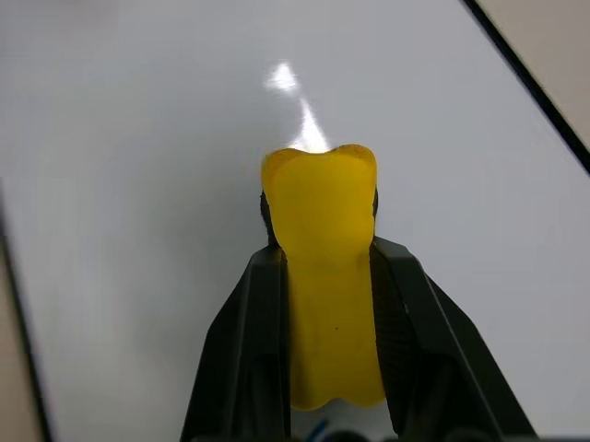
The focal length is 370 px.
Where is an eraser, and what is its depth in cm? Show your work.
Position in the image: (328, 277)
Edge pixels: (317, 153), (333, 398)
Size in pixels = sqrt((333 - 317)^2 + (398 - 153)^2) = 246 px
Actual size: about 6.0 cm
Depth = focal length * actual size / size in pixels = 370 * 6.0 / 246 = 9.0 cm
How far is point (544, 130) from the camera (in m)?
0.137
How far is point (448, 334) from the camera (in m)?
0.064
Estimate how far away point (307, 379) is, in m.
0.087
